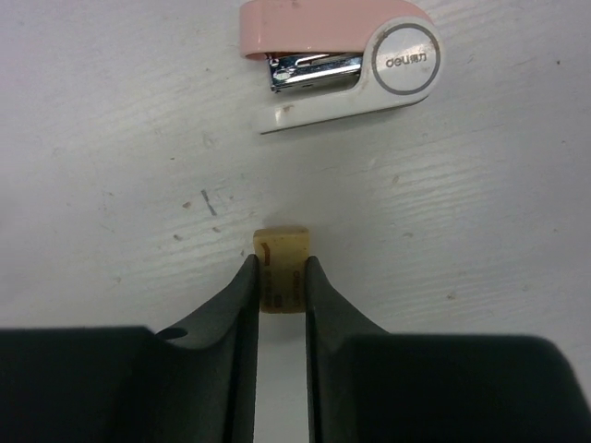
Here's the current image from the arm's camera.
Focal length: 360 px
How much more remote from the camera is the point at (373, 113) than the point at (30, 379)?
1) 109 millimeters 2) 155 millimeters
Answer:
1
Checking: how far is the point at (162, 79) from my camera right now?
1) 141 millimeters 2) 91 millimeters 3) 59 millimeters
Answer:
1
Camera-to-point at (259, 172) range?
1) 282 millimeters 2) 78 millimeters 3) 148 millimeters 4) 537 millimeters
Answer:
3
What's the camera's distance to the point at (174, 234)?
1) 157 millimeters 2) 446 millimeters 3) 265 millimeters
Answer:
1
What's the depth to the point at (76, 326)?
1) 177 millimeters 2) 67 millimeters 3) 41 millimeters 4) 109 millimeters
Answer:
1
From the point at (162, 79), how far is the point at (76, 326)?
1) 75 millimeters 2) 218 millimeters 3) 127 millimeters 4) 44 millimeters
Answer:
3
